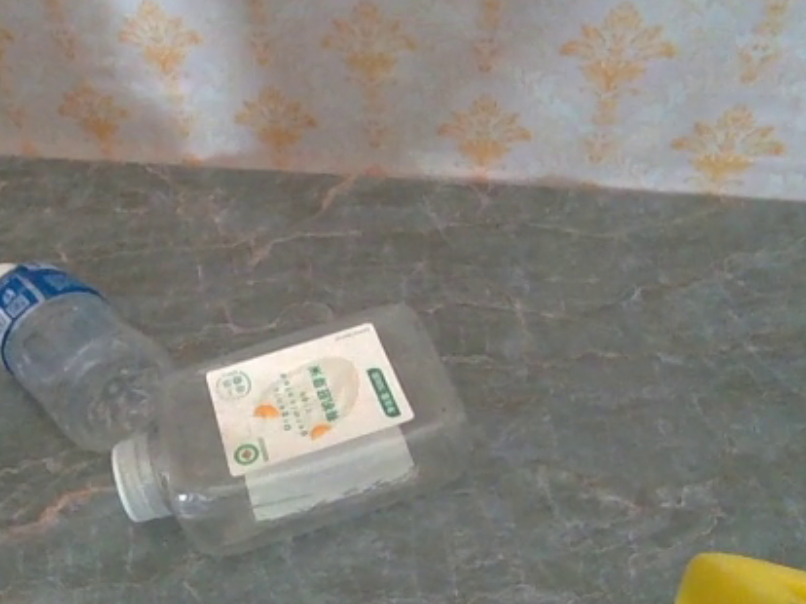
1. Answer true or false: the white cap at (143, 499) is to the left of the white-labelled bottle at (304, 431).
True.
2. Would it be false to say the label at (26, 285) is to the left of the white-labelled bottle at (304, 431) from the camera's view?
No.
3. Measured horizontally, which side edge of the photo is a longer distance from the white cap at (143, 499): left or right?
Right.
